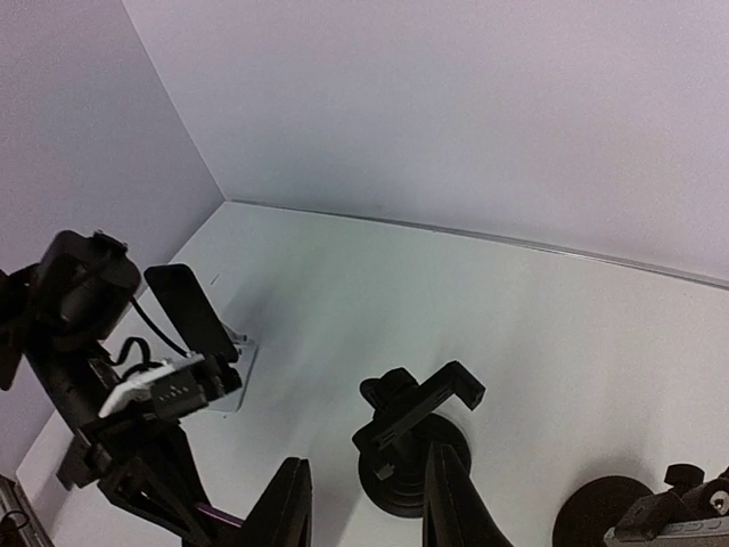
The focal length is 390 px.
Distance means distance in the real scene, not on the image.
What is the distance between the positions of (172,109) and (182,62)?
0.419 feet

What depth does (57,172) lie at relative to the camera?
0.50m

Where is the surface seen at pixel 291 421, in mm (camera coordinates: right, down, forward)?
(-76, 171, 431)

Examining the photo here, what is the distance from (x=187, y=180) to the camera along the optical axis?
2.454ft

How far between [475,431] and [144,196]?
2.233 feet

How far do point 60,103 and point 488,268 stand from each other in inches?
28.18

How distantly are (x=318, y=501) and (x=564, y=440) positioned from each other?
25.9 centimetres

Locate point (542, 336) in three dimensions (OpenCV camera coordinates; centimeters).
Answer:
(21.6, 7.3, 41.7)

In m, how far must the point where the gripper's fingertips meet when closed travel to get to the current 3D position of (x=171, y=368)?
0.15

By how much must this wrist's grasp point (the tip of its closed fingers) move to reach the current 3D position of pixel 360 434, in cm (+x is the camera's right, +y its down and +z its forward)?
(0.3, 3.1, 9.7)

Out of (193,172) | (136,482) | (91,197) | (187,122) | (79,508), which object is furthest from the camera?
(193,172)

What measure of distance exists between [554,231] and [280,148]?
458 mm

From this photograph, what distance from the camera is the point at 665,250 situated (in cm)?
42.0

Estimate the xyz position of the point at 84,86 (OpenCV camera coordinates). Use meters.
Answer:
(-0.461, -0.319, 0.500)

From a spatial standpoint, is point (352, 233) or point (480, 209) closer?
point (480, 209)

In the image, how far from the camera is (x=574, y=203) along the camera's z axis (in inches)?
17.92

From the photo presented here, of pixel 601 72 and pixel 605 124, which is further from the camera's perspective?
pixel 605 124

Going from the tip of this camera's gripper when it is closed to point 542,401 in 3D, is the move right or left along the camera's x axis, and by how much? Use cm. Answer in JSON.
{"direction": "right", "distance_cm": 19.7}

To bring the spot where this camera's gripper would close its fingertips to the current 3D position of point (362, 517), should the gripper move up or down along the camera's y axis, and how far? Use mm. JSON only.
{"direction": "down", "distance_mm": 189}

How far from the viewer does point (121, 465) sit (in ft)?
0.63

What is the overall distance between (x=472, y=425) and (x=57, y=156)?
71.4 centimetres

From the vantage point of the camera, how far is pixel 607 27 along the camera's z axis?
27.7 cm

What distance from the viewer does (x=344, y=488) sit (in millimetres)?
363

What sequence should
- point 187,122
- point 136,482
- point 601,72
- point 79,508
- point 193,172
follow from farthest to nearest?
point 193,172 > point 187,122 > point 79,508 > point 601,72 > point 136,482

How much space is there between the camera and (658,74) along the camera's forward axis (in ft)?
0.92

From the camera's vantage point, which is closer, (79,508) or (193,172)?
(79,508)

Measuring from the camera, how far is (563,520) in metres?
0.28
